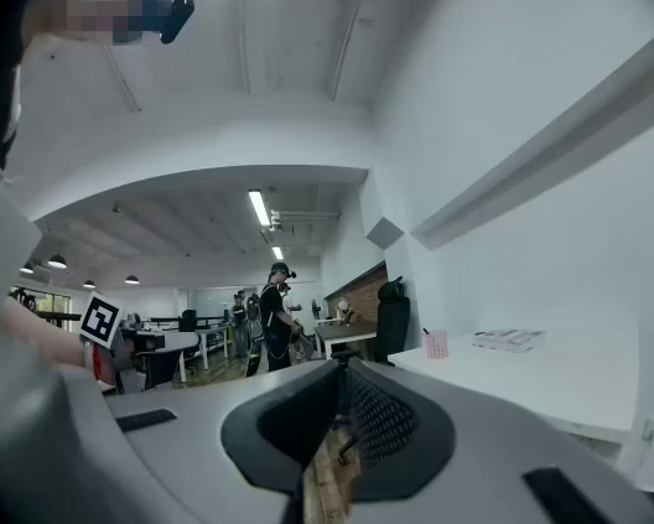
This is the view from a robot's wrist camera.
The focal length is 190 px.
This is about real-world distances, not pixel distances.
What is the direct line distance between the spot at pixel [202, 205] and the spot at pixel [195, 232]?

That's roughly 61.2 inches.

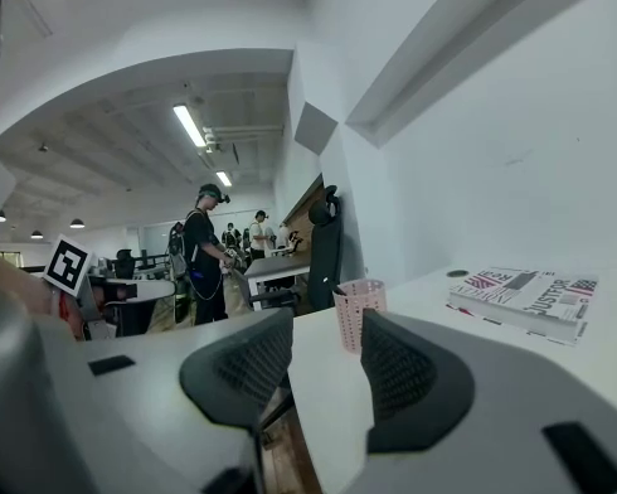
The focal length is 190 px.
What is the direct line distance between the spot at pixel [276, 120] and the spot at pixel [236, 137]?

That's roughly 31.3 inches.

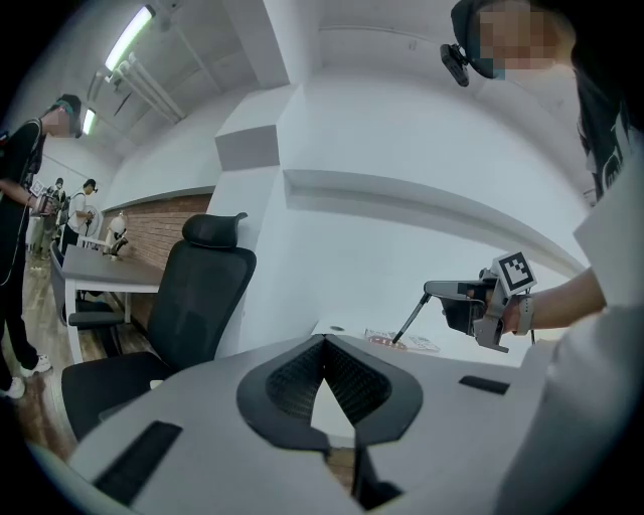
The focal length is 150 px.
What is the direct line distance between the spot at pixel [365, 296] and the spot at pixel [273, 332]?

That's roughly 20.9 inches.

